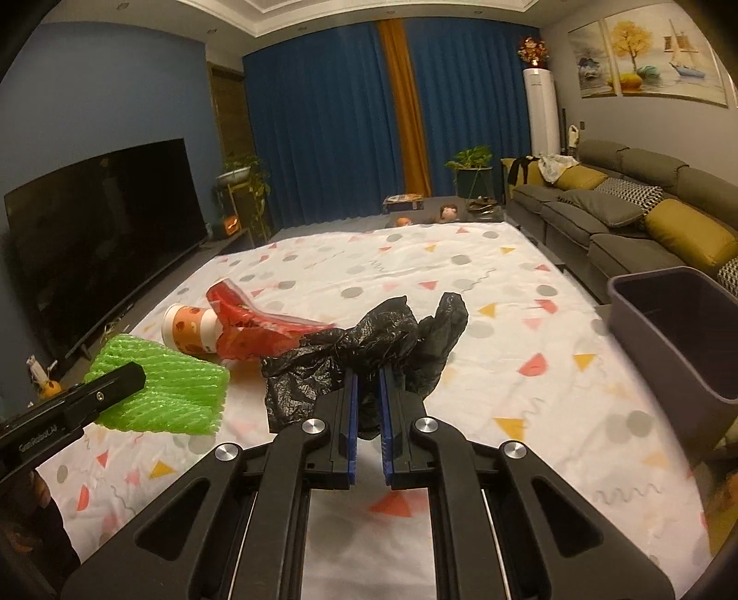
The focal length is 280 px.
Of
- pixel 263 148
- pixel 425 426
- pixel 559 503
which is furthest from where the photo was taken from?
pixel 263 148

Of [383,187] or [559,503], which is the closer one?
[559,503]

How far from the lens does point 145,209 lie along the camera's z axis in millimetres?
1261

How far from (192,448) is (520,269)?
0.481m

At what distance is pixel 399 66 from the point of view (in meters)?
2.323

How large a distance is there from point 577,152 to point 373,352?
317.4 cm

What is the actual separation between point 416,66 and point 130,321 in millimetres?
3411

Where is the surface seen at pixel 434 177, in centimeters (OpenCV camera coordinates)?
(75.6, -140.2, 295.4)

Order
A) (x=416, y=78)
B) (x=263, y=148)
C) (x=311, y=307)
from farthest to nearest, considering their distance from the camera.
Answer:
(x=263, y=148), (x=416, y=78), (x=311, y=307)

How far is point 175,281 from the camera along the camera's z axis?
4.528 feet

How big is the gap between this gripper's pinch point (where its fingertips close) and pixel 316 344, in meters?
0.033

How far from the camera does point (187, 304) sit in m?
0.477

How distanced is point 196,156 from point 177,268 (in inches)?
40.96

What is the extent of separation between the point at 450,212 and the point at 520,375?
3.937ft

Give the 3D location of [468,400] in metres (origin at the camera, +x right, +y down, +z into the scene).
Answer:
(0.086, 0.083, 0.220)

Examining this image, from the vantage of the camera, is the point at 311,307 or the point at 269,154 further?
the point at 269,154

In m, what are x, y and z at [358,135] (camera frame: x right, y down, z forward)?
(-0.103, -1.848, 2.788)

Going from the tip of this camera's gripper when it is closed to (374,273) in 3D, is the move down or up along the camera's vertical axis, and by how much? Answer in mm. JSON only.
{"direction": "up", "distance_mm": 81}

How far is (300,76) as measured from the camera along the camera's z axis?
7.994 feet

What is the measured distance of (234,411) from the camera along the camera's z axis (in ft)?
0.796

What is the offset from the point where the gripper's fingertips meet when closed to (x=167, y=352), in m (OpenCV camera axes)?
(-0.128, -0.005, 0.017)

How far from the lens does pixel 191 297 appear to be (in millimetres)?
504

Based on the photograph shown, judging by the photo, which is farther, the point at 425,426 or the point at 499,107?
the point at 499,107

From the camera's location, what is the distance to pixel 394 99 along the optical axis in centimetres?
253.7

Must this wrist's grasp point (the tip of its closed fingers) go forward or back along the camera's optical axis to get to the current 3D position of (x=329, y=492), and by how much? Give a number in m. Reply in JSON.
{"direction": "forward", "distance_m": 0.039}

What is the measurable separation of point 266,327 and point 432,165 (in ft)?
10.389

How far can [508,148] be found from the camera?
8.705 ft
